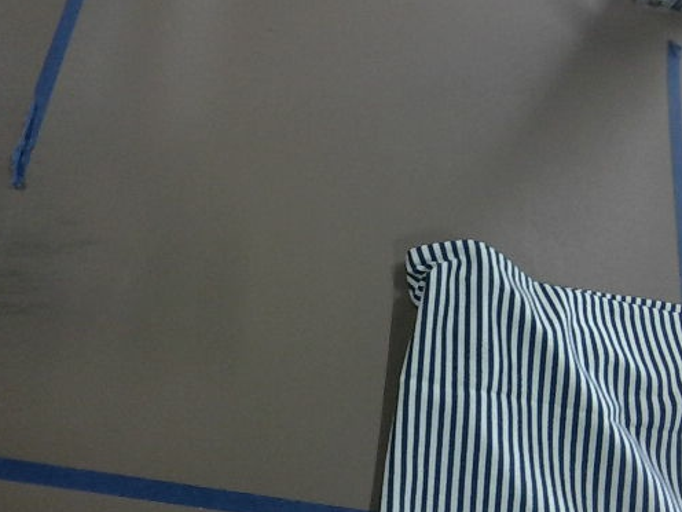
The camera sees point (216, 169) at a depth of 0.370m.
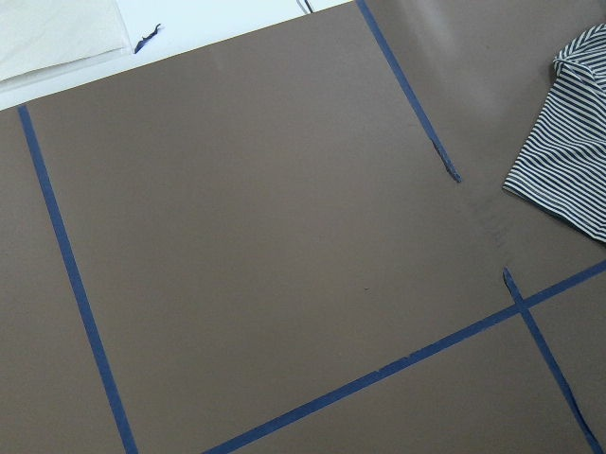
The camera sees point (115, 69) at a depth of 0.591m.
